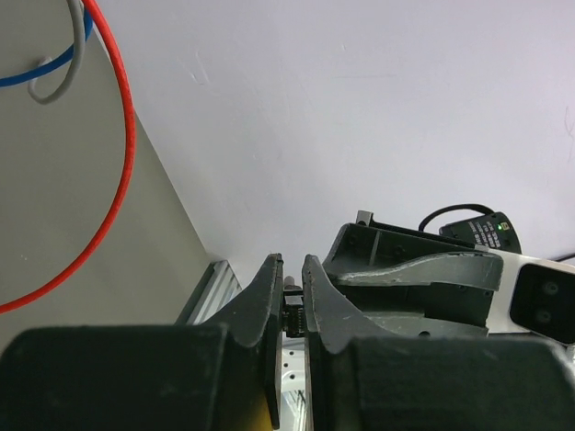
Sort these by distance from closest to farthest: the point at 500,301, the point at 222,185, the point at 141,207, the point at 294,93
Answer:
1. the point at 500,301
2. the point at 141,207
3. the point at 294,93
4. the point at 222,185

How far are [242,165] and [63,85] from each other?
18.50 inches

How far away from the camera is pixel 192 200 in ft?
2.634

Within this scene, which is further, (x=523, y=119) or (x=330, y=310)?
(x=523, y=119)

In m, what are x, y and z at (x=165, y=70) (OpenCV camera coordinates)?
(-0.234, -0.278, 0.687)

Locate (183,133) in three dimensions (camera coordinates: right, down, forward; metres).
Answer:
(-0.213, -0.168, 0.736)

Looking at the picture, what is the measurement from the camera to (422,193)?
2.420ft

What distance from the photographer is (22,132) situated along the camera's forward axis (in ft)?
1.431

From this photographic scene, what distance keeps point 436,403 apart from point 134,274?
0.596m

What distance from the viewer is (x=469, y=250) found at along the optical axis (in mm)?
227

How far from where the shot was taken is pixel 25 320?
0.384 metres

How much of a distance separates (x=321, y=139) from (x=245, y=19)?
25.5cm

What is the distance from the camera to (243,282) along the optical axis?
89.4cm

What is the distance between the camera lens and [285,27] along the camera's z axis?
632 mm

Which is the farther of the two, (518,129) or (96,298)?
(518,129)

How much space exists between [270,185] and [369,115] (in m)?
0.246

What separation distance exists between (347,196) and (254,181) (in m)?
0.199

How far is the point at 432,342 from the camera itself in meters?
0.033

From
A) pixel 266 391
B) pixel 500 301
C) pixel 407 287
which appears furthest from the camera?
pixel 500 301

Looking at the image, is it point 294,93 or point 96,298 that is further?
point 294,93

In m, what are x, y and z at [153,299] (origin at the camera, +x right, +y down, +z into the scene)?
(-0.221, 0.138, 0.591)

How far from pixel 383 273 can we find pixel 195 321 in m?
0.568

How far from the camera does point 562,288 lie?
0.694 ft
